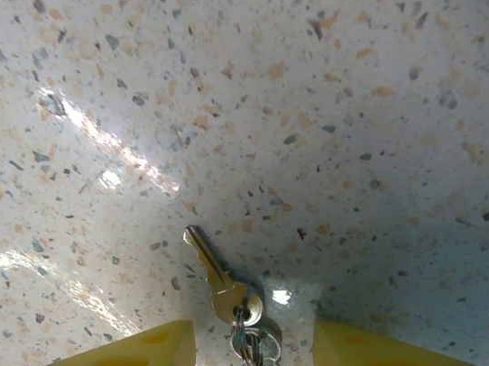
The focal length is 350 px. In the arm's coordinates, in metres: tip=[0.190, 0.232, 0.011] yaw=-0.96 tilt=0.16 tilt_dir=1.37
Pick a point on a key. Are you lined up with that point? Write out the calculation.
Key: pixel (219, 284)
Spot straight below the gripper: (254, 334)
Gap right in the picture ≈ -0.008 m
Gap up in the picture ≈ 0.014 m
Picture right, in the arm's axes = (cos(yaw), sin(yaw)) = (cos(-0.96), sin(-0.96)) = (0.574, -0.819)
Picture up, in the arm's axes = (-sin(yaw), cos(yaw)) = (0.819, 0.574)
Move = gap right · picture right + gap up · picture up = -0.008 · (0.574, -0.819) + 0.014 · (0.819, 0.574) = (0.007, 0.015) m
New position = tip + move = (0.190, 0.232) + (0.007, 0.015) = (0.197, 0.247) m
Length of the move = √(0.007² + 0.015²) = 0.017 m
Lined up (within 0.02 m)? 0.017 < 0.02, so yes
